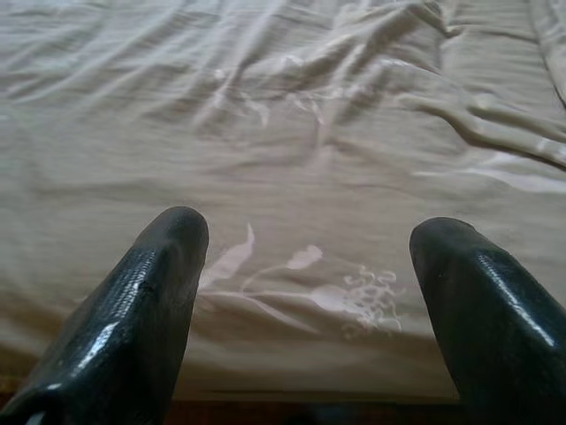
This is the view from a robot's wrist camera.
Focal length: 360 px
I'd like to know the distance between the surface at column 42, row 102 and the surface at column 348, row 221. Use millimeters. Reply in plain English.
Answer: The distance is about 348 mm.
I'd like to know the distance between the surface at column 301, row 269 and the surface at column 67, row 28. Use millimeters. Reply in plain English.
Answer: The distance is about 416 mm.
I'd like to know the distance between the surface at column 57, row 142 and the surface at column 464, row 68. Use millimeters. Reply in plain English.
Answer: The distance is about 447 mm.
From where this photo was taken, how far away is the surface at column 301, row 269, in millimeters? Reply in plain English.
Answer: Estimated at 295 mm.
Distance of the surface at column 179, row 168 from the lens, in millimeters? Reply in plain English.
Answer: The surface at column 179, row 168 sits about 340 mm away.
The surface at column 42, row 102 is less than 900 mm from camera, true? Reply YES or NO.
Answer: YES.
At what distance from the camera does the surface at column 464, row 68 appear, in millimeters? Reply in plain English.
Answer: Around 402 mm.
